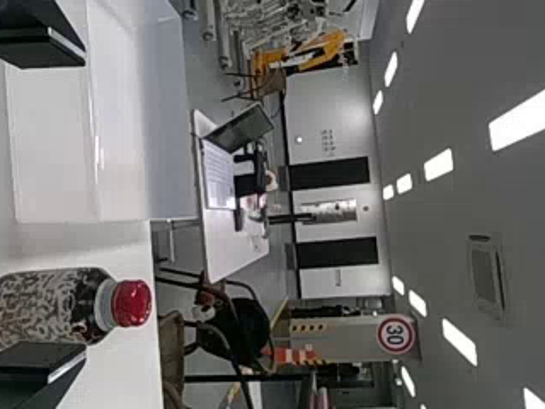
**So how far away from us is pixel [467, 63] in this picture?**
3.65m

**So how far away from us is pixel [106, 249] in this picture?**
0.47m

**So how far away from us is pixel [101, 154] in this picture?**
0.50m

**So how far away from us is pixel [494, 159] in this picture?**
3.35m

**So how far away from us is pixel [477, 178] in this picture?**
3.70m

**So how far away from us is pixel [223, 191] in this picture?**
1.47m

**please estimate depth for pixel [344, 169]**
6.99m

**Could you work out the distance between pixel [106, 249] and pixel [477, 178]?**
3.95m

